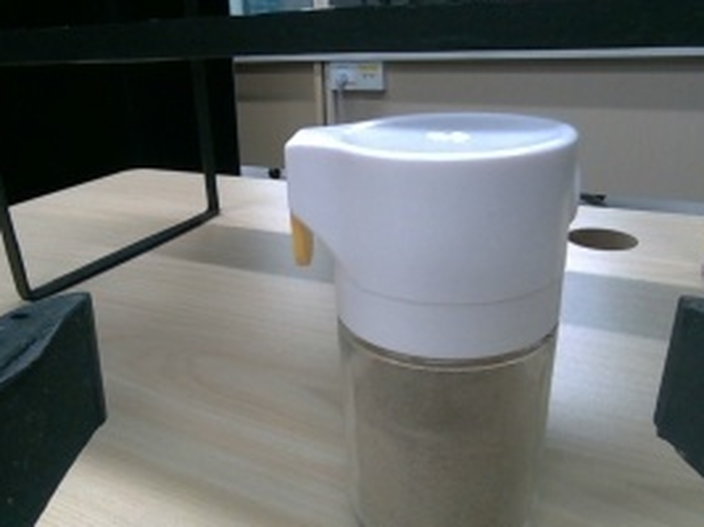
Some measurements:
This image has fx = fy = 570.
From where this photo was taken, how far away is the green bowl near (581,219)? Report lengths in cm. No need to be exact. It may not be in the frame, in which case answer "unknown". unknown
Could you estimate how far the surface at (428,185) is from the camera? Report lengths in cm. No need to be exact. I'd say 12 cm.
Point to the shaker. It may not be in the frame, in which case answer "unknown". (444,338)
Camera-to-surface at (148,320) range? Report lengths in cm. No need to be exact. It's 32 cm away.
